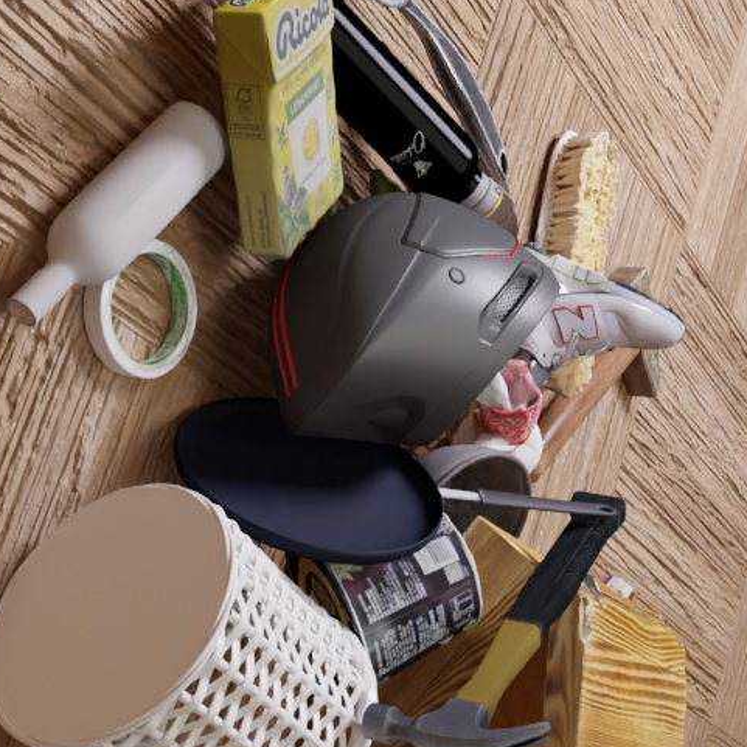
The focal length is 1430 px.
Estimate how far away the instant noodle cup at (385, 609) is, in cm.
108.7
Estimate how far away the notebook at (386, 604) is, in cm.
126.4
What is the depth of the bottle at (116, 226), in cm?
91.8
